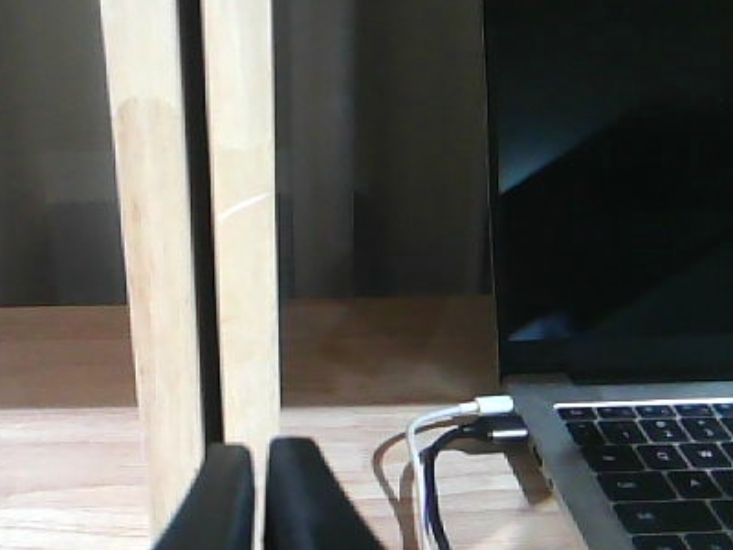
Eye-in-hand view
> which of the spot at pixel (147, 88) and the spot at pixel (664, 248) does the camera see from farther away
spot at pixel (664, 248)
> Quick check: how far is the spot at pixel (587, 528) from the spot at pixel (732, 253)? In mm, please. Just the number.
192
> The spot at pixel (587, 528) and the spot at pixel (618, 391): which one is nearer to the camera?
spot at pixel (587, 528)
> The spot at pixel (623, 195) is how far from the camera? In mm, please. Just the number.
487
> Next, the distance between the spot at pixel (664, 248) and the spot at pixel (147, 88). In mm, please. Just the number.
336
